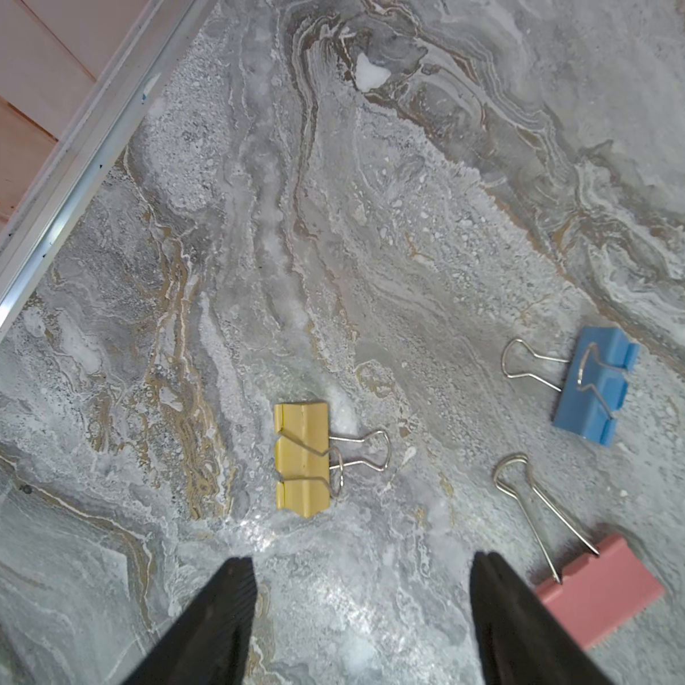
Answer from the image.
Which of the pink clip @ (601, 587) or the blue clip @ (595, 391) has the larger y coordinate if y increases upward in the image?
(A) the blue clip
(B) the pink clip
A
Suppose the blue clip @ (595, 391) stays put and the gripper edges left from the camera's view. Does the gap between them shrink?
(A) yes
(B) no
B
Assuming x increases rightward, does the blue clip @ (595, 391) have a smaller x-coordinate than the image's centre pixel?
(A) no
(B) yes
A
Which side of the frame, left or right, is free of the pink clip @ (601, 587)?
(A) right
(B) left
B
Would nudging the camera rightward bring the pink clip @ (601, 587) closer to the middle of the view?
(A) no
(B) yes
B
